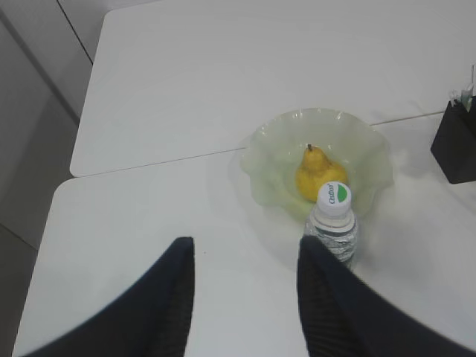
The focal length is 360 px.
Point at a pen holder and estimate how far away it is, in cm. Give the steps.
Position in the image: (454, 148)
Edge pixels: (453, 105), (453, 183)
Size in the image = 183 − 105 = 78 px
Actual size ≈ 11.5 cm
Distance from the camera = focal length × actual size / size in the image = 360 × 11.5 / 78 = 53.1 cm
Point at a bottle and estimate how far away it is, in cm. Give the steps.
Position in the image: (331, 222)
Edge pixels: (309, 214), (358, 229)
Size in the image = √((358 − 309)² + (229 − 214)²) = 51 px
Actual size ≈ 5.3 cm
Distance from the camera = focal length × actual size / size in the image = 360 × 5.3 / 51 = 37.4 cm
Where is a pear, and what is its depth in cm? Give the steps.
Position in the image: (316, 170)
Edge pixels: (302, 194), (330, 160)
Size in the image = √((330 − 302)² + (194 − 160)²) = 44 px
Actual size ≈ 6.6 cm
Distance from the camera = focal length × actual size / size in the image = 360 × 6.6 / 44 = 54.0 cm
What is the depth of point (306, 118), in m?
0.62
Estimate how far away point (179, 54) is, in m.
0.87
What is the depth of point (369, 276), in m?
0.48
